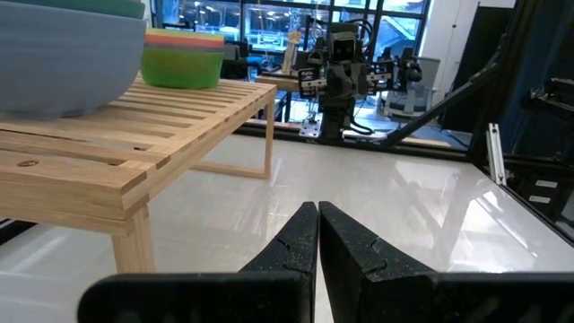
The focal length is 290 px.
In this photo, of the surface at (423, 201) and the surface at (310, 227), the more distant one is the surface at (423, 201).
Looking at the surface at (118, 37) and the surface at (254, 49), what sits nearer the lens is the surface at (118, 37).
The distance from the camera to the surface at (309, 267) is 61 millimeters.
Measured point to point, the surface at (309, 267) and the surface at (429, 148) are 838 millimeters apart.
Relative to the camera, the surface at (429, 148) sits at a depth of 803 millimeters.
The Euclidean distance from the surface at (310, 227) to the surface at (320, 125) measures 806 millimeters.
